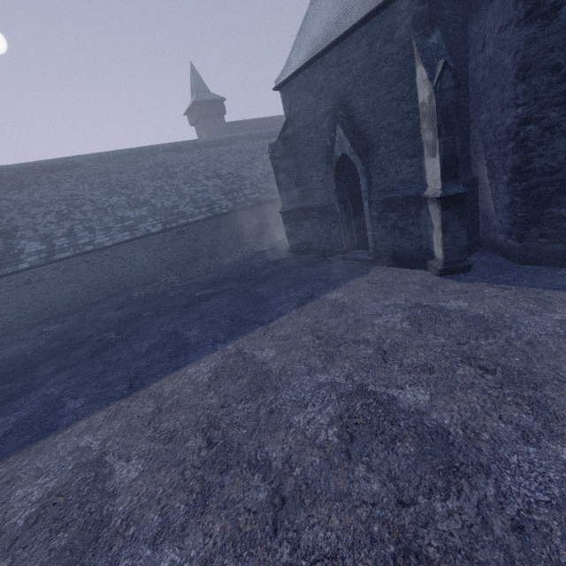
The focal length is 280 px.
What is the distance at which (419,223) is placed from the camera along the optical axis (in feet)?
29.8

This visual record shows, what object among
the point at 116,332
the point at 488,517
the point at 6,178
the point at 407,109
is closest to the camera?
the point at 488,517

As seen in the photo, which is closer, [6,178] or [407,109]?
[407,109]

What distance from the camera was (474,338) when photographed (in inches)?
216

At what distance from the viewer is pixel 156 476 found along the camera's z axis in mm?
4297

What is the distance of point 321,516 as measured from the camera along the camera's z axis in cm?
326

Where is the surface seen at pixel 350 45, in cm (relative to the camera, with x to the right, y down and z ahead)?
(218, -764, 911)

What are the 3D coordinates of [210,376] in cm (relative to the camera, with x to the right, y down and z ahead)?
(-164, 213, 645)

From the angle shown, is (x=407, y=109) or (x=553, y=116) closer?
(x=553, y=116)

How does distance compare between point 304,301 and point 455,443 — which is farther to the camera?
point 304,301

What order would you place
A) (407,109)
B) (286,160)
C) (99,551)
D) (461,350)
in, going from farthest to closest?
(286,160)
(407,109)
(461,350)
(99,551)

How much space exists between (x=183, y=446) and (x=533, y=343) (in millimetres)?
6303

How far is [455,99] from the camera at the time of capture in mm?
6871

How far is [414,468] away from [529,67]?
8.65 metres

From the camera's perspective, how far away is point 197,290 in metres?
13.5

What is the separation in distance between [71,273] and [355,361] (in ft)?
55.6

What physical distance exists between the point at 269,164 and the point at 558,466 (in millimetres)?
24987

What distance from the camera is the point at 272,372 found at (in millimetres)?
6020

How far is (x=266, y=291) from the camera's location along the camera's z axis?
1098cm

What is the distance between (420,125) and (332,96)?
3767 millimetres

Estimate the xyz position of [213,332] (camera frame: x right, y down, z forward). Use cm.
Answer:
(-212, 150, 866)

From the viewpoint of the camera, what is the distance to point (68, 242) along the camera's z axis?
16.1 meters

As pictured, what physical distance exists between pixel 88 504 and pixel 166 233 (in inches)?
639
